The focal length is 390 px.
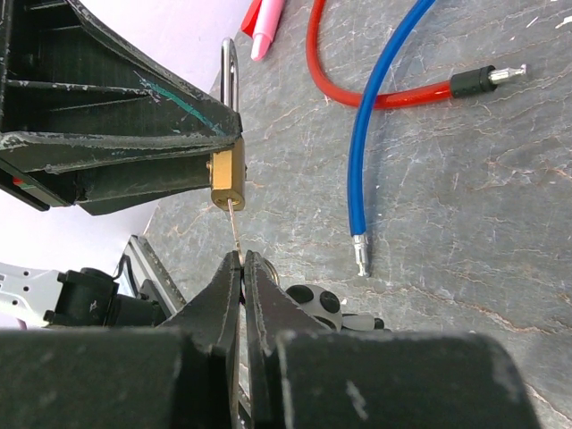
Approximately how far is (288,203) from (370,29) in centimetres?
20.0

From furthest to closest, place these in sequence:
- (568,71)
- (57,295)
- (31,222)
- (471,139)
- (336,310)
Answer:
(31,222) > (57,295) > (471,139) > (568,71) > (336,310)

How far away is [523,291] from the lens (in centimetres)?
21.8

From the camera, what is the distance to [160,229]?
68.5cm

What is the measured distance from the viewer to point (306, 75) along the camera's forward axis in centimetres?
47.9

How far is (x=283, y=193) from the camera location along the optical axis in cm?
42.3

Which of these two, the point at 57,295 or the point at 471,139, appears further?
the point at 57,295

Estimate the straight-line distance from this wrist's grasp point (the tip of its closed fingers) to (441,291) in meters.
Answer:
0.16

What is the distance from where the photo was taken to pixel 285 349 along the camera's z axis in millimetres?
34

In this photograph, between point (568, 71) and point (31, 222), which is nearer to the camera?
point (568, 71)

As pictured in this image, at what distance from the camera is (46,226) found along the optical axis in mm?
707

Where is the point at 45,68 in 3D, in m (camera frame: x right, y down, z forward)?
(-0.092, -0.056, 0.138)

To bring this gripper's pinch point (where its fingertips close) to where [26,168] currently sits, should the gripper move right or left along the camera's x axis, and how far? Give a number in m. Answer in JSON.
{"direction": "left", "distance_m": 0.076}

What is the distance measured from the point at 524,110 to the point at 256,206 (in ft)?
0.91

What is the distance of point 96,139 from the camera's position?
123mm

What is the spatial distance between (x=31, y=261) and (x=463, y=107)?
771 millimetres

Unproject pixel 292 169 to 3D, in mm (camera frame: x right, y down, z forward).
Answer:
(6, -50, 428)

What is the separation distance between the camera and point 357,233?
30.3cm

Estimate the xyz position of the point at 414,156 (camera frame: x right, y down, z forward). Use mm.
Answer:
(97, -44, 307)

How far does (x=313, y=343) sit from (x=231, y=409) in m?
0.04

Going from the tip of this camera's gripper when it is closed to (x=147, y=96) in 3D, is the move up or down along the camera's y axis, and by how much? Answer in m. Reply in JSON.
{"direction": "up", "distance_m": 0.062}

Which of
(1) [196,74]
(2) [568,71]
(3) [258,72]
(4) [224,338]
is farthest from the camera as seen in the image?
(1) [196,74]

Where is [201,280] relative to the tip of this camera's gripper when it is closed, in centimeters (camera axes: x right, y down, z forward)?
(-9.5, 6.8, 34.8)

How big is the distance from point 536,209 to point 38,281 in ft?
1.60

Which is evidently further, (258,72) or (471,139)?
(258,72)

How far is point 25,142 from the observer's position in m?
0.12

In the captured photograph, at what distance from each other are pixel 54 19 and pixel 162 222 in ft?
1.87
